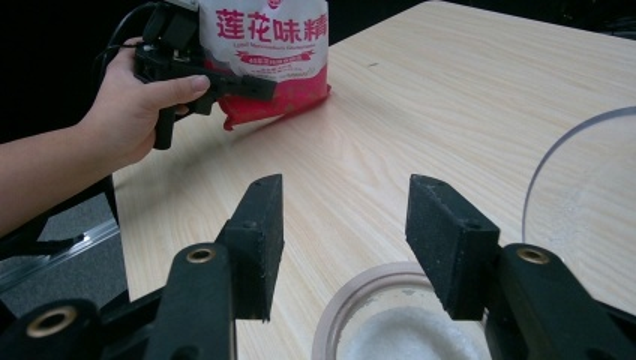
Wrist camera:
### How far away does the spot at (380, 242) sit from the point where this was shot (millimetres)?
approx. 265 mm

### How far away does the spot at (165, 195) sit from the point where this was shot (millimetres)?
approx. 364 mm

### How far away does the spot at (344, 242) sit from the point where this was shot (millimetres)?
approx. 272 mm

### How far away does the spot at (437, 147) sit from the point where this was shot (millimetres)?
approx. 324 mm

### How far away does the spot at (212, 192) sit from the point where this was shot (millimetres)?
approx. 351 mm

